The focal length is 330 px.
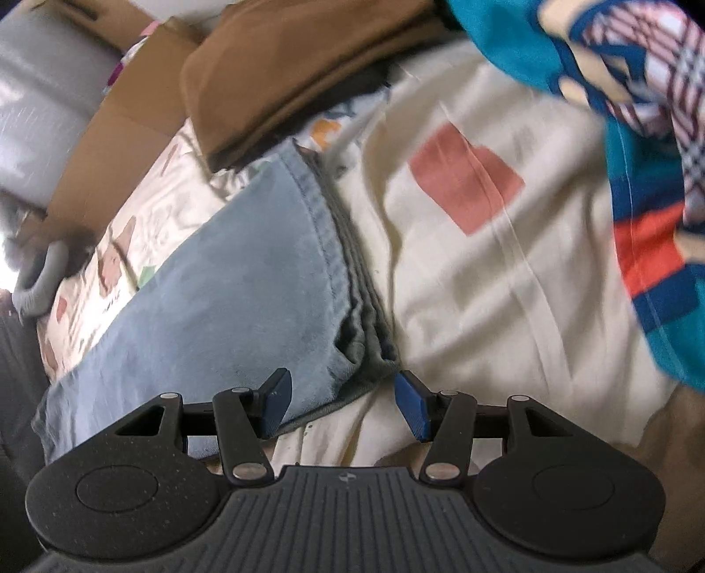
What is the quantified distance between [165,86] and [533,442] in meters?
0.728

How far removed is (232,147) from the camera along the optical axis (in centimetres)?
28.8

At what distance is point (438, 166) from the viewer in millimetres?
177

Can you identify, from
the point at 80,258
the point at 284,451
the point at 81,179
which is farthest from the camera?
the point at 80,258

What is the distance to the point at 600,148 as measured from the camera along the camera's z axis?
0.115 metres

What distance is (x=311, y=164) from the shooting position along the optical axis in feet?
0.846

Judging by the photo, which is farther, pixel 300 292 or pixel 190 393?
pixel 190 393

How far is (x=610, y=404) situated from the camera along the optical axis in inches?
4.50

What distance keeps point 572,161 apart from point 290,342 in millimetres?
207

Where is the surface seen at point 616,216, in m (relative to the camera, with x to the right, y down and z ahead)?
(0.126, -0.040, 0.114)

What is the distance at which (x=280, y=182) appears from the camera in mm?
266

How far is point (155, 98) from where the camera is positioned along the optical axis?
1.583ft

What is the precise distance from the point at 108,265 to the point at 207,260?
49.1cm

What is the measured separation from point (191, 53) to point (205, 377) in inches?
22.01

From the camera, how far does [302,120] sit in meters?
0.290

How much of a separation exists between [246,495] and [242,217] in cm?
27.4

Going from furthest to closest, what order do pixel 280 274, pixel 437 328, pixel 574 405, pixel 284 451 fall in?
pixel 280 274 > pixel 284 451 > pixel 437 328 > pixel 574 405

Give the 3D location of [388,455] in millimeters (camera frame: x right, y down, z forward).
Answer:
(21, 87, 171)

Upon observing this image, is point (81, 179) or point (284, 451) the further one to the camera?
point (81, 179)

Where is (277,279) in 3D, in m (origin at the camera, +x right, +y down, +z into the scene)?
(-0.057, -0.016, 0.248)

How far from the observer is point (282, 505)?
0.048m

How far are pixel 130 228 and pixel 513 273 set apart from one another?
70.4cm
